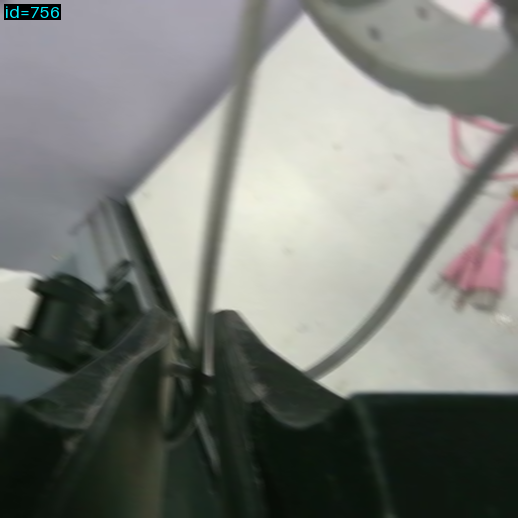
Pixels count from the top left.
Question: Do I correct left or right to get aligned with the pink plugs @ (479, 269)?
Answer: right

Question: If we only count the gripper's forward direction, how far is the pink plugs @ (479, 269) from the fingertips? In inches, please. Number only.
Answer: 4.9

